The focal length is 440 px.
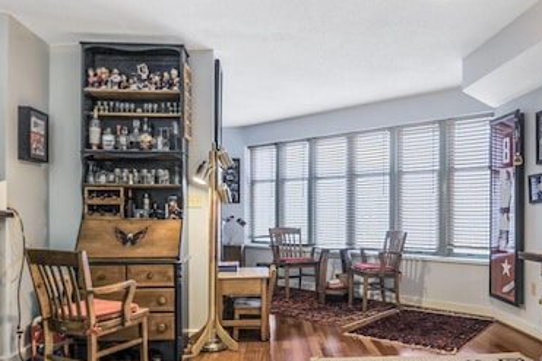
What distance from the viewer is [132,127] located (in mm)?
3990

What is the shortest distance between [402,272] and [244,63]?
10.6 feet

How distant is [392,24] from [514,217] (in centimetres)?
231

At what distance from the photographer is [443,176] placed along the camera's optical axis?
5.39m

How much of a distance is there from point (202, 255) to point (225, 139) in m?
3.86

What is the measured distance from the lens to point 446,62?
423cm

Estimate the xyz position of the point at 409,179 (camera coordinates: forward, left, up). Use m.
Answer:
(5.74, -1.85, 0.02)

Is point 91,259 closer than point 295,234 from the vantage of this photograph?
Yes

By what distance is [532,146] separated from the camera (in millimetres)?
4086

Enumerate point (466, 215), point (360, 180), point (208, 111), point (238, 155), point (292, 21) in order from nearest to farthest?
point (292, 21)
point (208, 111)
point (466, 215)
point (360, 180)
point (238, 155)

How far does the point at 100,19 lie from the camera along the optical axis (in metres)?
3.46

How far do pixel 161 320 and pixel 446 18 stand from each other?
3139 millimetres

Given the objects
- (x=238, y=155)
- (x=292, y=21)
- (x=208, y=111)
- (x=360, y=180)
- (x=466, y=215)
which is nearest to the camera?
(x=292, y=21)

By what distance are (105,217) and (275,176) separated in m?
3.88

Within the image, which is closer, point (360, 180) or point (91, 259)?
point (91, 259)

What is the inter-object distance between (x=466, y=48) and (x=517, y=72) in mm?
505

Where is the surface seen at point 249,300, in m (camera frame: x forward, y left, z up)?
(4.31, 0.20, -1.17)

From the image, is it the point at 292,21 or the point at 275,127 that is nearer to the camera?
the point at 292,21

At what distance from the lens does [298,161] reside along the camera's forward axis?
701 centimetres

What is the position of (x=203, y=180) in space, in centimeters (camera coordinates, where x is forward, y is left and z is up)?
(395, 58, 0)

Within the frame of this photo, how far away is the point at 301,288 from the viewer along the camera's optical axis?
6441mm

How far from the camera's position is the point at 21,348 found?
343cm

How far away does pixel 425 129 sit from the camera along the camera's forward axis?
5.59 meters
